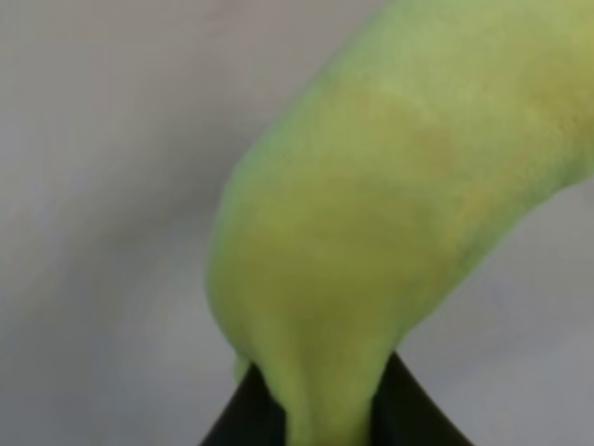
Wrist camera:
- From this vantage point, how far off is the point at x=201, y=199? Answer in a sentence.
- It's 33.3 centimeters away.
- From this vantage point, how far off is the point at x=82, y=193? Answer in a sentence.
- It's 34.5 centimeters away.
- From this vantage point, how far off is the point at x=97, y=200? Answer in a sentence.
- It's 34.3 centimeters away.
